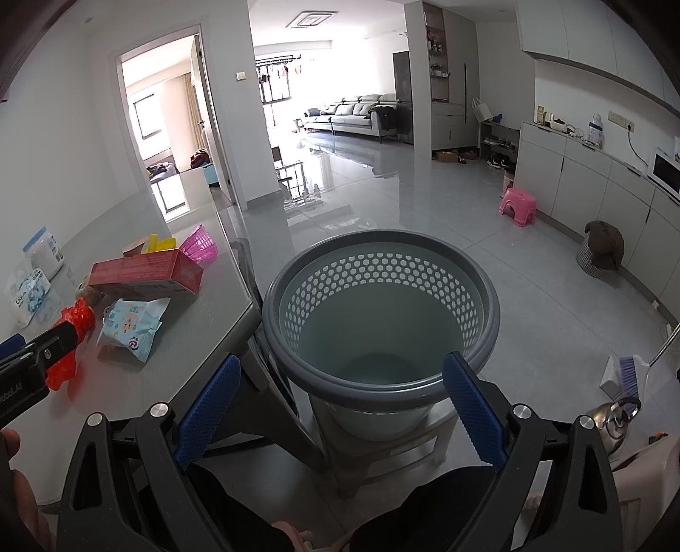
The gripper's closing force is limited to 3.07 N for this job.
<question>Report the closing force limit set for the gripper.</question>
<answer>The gripper's closing force limit is 3.07 N.</answer>
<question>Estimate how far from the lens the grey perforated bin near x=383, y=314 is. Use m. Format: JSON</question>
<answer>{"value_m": 0.44}</answer>
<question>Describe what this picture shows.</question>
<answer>Two gripper arms with blue pads are in front of a large round basket with a perforated rim, beside a table with assorted items in a bright home with a sofa and cabinets in the background.</answer>
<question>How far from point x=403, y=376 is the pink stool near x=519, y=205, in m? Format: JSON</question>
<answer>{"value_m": 1.97}</answer>
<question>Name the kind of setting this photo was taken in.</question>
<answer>A home's open living area</answer>
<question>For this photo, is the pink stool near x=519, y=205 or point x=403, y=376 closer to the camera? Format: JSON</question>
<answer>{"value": "point x=403, y=376"}</answer>
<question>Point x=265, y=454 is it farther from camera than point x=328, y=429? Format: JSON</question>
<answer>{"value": true}</answer>
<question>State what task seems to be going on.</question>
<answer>The grippers seem to be positioned to handle the large basket, though the exact task isn't clear.</answer>
